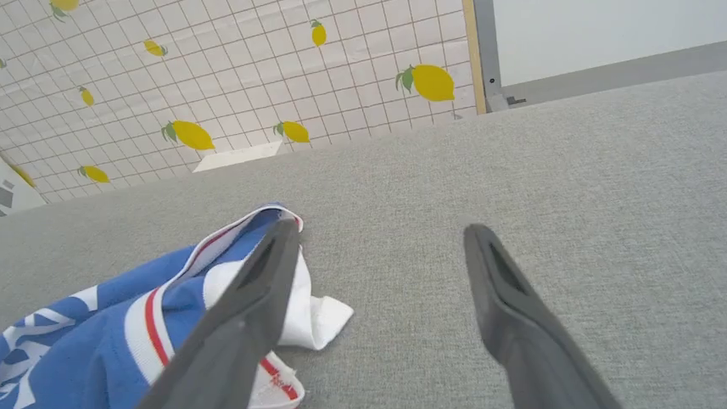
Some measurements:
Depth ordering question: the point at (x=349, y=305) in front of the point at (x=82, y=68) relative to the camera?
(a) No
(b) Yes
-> (b) Yes
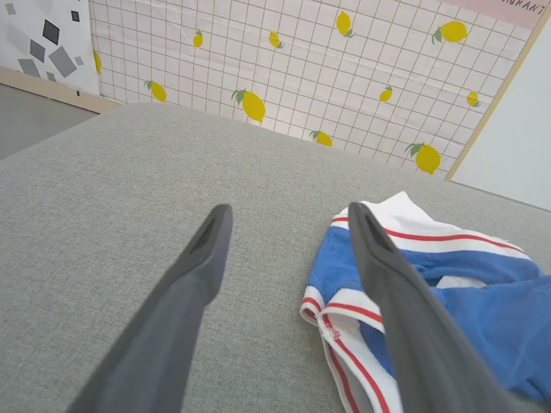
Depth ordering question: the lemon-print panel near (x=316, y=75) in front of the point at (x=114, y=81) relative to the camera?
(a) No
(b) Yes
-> (b) Yes
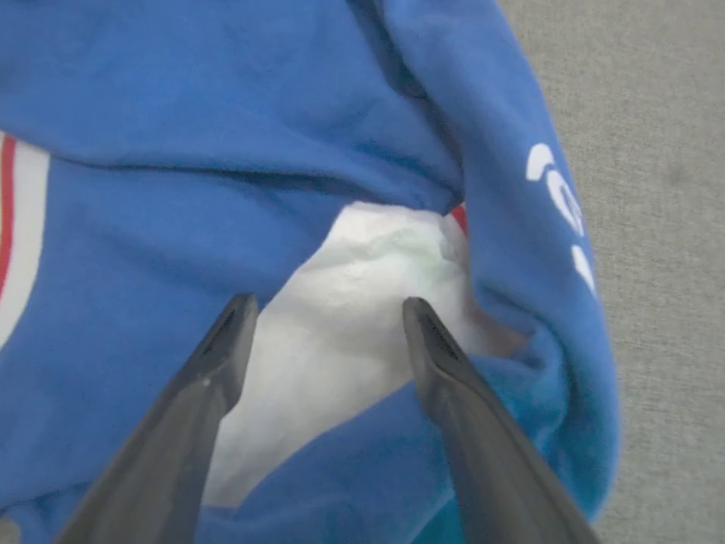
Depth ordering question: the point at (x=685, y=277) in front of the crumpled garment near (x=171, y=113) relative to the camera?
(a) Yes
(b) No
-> (b) No
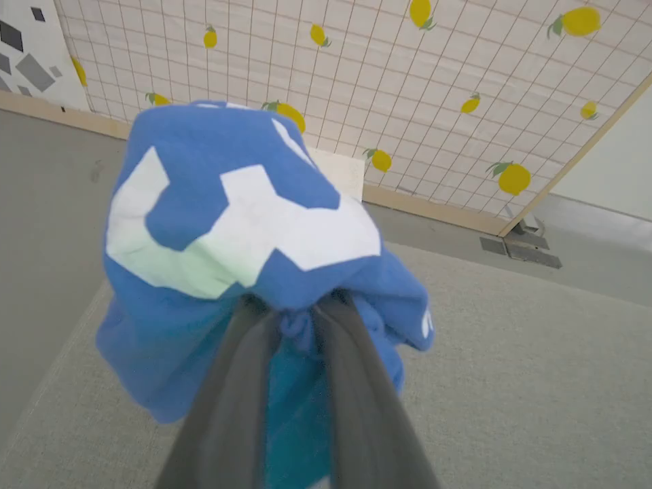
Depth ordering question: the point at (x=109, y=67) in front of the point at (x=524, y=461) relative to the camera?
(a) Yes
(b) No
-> (b) No
